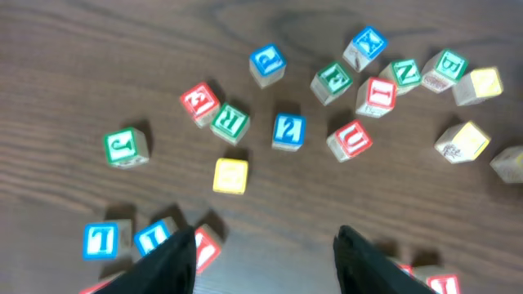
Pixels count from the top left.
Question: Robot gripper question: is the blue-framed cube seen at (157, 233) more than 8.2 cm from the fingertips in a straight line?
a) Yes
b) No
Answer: a)

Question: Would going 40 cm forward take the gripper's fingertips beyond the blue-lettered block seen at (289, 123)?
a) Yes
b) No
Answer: a)

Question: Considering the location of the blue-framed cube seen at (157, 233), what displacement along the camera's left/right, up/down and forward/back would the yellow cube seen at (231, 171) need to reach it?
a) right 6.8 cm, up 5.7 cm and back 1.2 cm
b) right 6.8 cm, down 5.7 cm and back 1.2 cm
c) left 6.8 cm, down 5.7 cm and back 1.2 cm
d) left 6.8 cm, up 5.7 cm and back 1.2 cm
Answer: c)

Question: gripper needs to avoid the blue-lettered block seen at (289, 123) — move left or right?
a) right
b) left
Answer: b)

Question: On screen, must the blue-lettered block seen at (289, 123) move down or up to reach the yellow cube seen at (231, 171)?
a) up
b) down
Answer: b)

